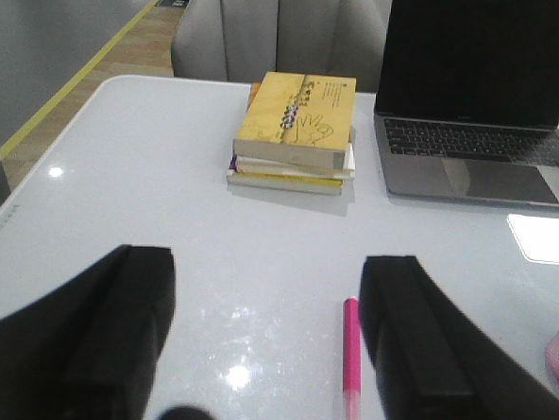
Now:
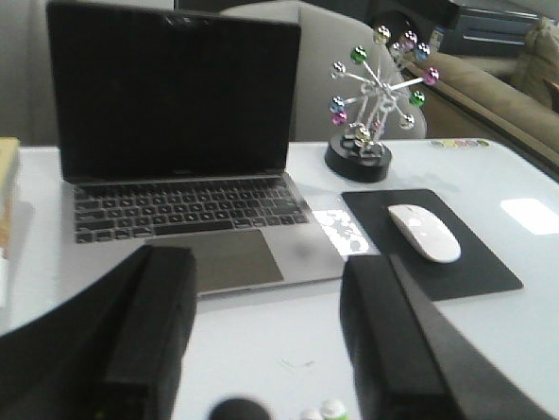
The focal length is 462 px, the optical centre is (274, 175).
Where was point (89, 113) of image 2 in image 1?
[404, 63]
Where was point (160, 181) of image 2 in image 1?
[446, 122]
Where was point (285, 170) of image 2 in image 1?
[558, 127]
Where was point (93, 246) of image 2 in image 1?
[401, 156]
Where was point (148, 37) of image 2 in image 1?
[462, 4]
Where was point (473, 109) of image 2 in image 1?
out of view
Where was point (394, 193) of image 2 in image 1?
out of view
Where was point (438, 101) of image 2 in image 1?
out of view
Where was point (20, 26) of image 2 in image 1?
[334, 5]
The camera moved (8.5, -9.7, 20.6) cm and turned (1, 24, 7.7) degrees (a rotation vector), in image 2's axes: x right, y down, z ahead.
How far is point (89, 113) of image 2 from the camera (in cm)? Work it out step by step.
Same point in image 1: (404, 63)
Lens distortion: small
Corrected for the turn = (404, 63) rotated by (-1, -24, -7.7) degrees = (192, 71)
Shift in x = 192 - 89 = 103 px
Pixels from centre = 192 - 274 = -82 px
Depth = (focal length * move right - pixels from centre * move ahead) / shift = (462 * 8.5 - (-82) * 20.6) / 103 = (3927 - (-1689.2)) / 103 = 5616.2 / 103 = 54.5 cm
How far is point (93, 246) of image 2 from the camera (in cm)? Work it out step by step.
Same point in image 1: (401, 156)
Lens distortion: small
Corrected for the turn = (401, 156) rotated by (-1, -24, -7.7) degrees = (201, 161)
Shift in x = 201 - 93 = 108 px
Pixels from centre = 201 - 274 = -73 px
Depth = (focal length * move right - pixels from centre * move ahead) / shift = (462 * 8.5 - (-73) * 20.6) / 108 = (3927 - (-1503.8)) / 108 = 5430.8 / 108 = 50.3 cm
